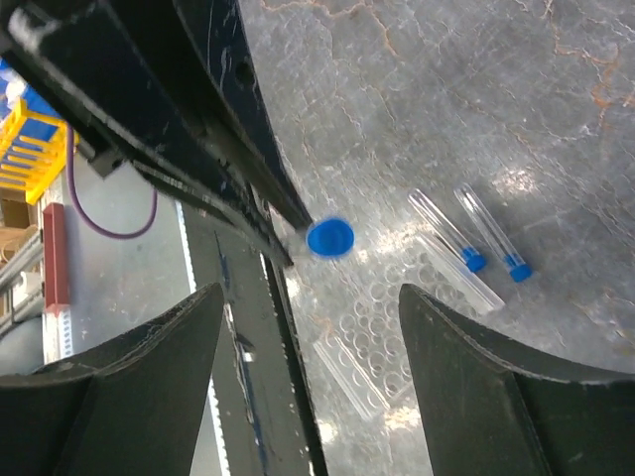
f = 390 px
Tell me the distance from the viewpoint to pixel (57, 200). 30.1 in
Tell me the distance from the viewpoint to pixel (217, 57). 4.8 in
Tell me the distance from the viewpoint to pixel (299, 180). 15.9 in
